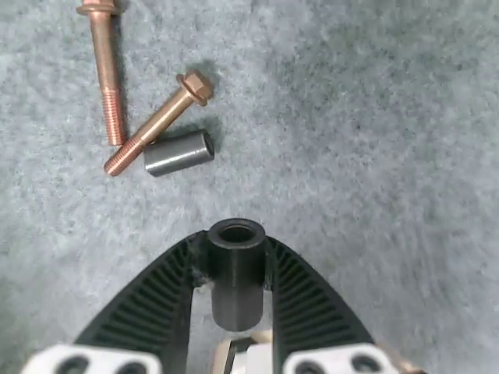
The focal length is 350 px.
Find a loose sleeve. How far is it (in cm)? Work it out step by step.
Pixel: (180, 153)
Edge pixels: (144, 162), (213, 142)
Size in pixels = √((213 − 144)² + (162 − 142)²) = 72 px
Real size ≈ 3.7 cm
Depth = focal length × real size ÷ size in pixels = 350 × 3.7 ÷ 72 = 18.0 cm
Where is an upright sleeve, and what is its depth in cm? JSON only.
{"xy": [235, 276], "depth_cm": 11.5}
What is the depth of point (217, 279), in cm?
11.8
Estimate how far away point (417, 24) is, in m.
0.17
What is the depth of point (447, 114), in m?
0.18
